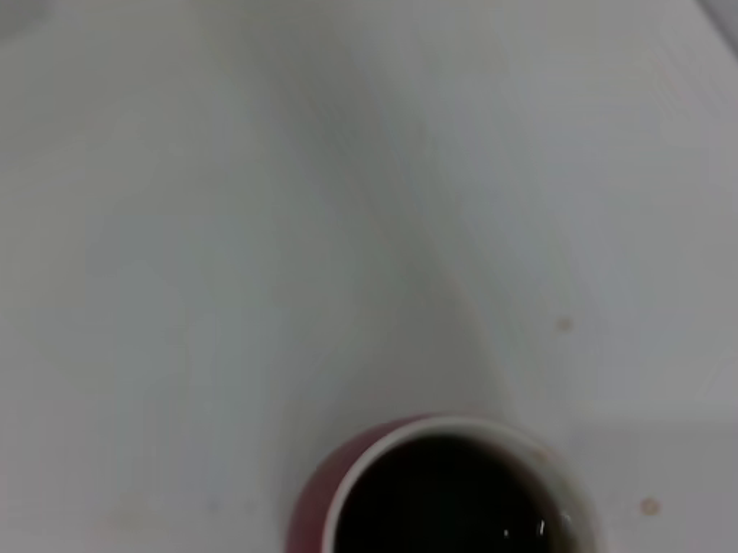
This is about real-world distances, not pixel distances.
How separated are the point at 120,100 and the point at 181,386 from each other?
121 mm

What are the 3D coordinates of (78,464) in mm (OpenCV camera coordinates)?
(-102, 66, 308)

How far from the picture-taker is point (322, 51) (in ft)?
1.243

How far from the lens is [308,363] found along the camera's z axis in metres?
0.332

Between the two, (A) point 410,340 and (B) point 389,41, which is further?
(B) point 389,41

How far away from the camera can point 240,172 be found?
0.354 meters

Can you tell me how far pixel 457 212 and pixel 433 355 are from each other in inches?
2.46

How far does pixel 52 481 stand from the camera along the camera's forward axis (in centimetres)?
30.5

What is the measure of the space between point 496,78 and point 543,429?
15.5 centimetres

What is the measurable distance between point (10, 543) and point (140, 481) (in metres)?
0.046

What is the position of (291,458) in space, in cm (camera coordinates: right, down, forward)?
(-2.9, 6.7, 31.9)

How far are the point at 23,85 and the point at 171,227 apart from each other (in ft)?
0.274

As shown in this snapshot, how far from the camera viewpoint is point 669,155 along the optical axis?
387mm

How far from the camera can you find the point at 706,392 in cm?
35.2

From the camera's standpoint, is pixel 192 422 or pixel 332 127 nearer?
pixel 192 422

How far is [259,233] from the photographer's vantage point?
1.137 ft

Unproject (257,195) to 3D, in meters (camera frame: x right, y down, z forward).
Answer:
(-0.045, -0.033, 0.352)

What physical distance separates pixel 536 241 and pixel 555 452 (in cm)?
8.7

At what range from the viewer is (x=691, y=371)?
35.4 cm

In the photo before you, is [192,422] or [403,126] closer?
[192,422]

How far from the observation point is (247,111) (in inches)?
14.32
